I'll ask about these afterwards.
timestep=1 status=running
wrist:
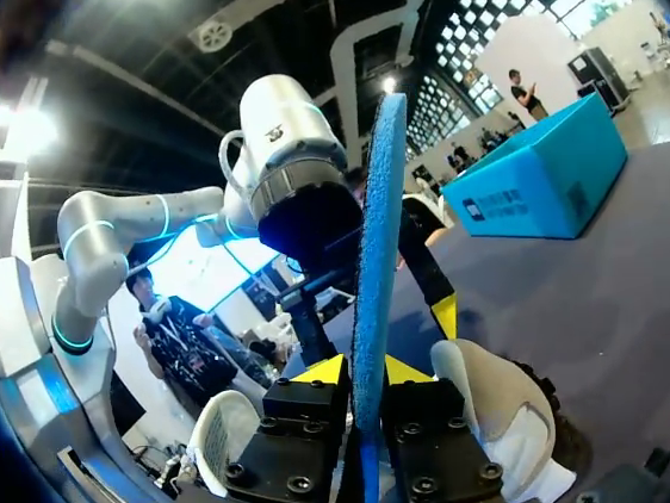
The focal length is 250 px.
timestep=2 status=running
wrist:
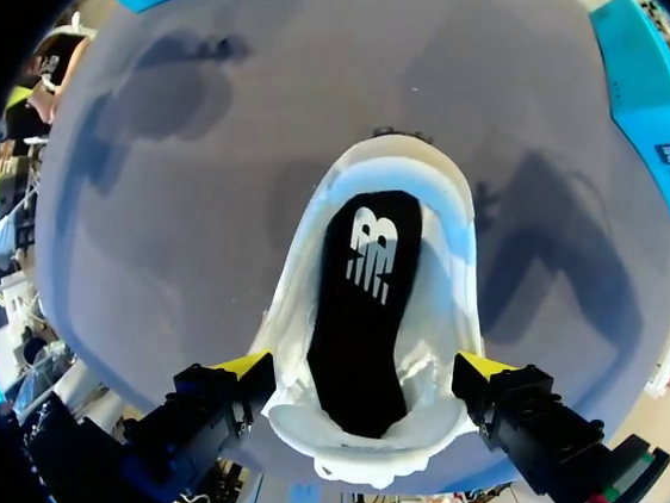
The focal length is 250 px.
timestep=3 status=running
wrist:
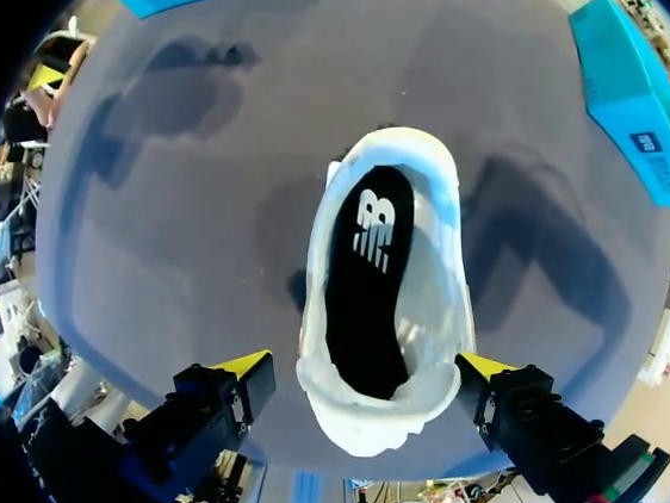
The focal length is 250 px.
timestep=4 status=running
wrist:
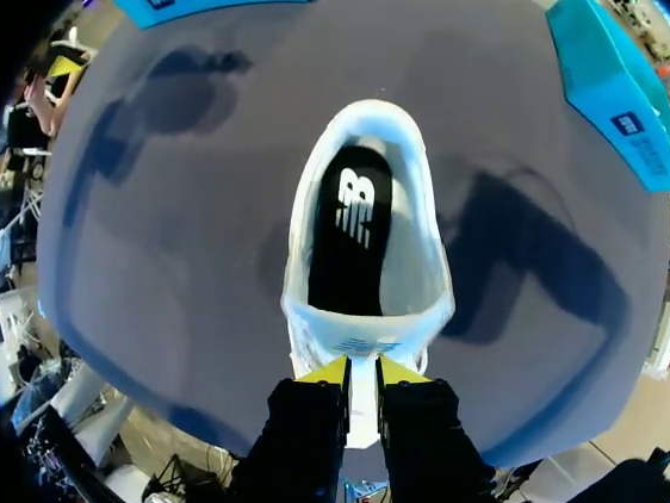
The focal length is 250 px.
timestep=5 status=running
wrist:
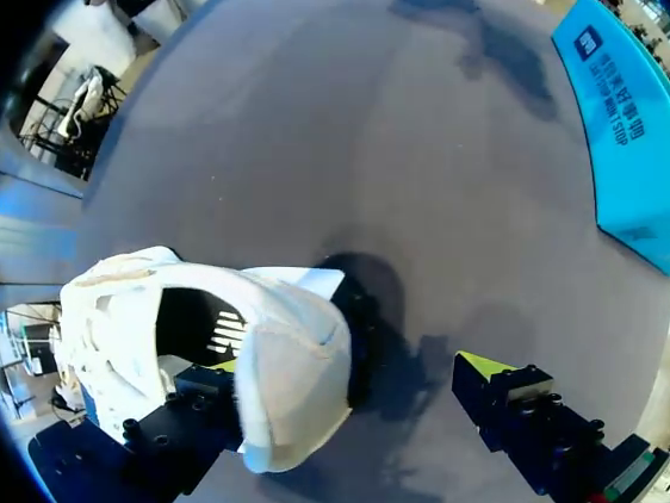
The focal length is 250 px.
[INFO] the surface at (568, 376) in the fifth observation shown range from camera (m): 0.136
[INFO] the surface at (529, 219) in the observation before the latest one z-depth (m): 0.224
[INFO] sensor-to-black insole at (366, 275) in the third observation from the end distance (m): 0.184
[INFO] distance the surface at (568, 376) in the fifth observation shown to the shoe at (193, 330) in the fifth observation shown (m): 0.313
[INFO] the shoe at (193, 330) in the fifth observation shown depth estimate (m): 0.133
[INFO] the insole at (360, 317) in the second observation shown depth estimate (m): 0.155
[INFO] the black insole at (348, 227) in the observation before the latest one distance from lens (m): 0.191
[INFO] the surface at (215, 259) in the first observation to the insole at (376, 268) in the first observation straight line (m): 1.965
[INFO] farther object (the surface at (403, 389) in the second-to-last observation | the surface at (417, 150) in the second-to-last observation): surface at (417, 150) in the second-to-last observation
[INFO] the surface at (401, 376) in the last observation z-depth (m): 0.158
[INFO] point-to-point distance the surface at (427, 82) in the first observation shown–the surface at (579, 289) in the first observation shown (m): 8.617
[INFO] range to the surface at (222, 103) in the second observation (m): 0.183
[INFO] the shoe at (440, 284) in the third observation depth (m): 0.148
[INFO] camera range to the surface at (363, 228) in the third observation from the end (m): 0.178
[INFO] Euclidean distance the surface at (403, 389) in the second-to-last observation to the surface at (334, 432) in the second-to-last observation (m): 0.030
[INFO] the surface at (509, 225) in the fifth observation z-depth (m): 0.159
